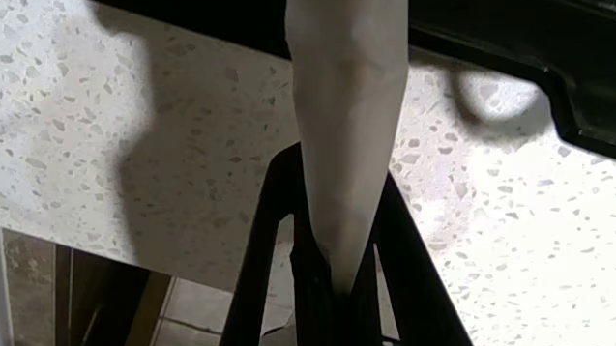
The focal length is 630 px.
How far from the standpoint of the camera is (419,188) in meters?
0.198

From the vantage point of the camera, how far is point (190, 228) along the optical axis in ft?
0.741

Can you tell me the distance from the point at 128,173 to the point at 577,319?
171 millimetres

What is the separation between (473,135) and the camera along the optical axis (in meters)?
0.181

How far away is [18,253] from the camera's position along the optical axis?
665 millimetres

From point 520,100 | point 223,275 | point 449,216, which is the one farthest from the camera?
point 223,275

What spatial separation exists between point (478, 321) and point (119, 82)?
159mm

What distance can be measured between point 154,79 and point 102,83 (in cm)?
1.7

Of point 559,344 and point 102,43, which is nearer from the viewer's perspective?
point 102,43

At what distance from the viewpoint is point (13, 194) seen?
226 mm

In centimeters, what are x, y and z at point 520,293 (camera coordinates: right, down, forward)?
(7.6, 4.3, 22.9)

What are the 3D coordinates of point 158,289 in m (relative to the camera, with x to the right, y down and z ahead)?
(-0.269, 0.209, 1.111)

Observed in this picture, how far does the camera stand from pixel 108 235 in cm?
23.5

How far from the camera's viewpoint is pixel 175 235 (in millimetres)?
230

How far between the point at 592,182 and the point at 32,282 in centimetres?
66.4

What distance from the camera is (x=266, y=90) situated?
178 millimetres
